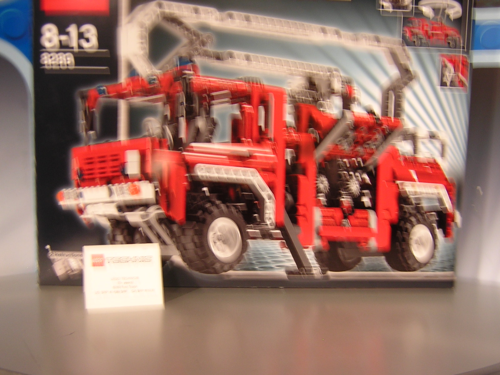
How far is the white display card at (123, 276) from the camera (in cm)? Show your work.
Edge pixels: (83, 276), (162, 276)
True span ≈ 8.2 cm
Span in the image = 162 - 83 = 79 px
Focal length ≈ 580 px
Depth = focal length × true span / span in the image = 580 × 8.2 / 79 = 60.2 cm
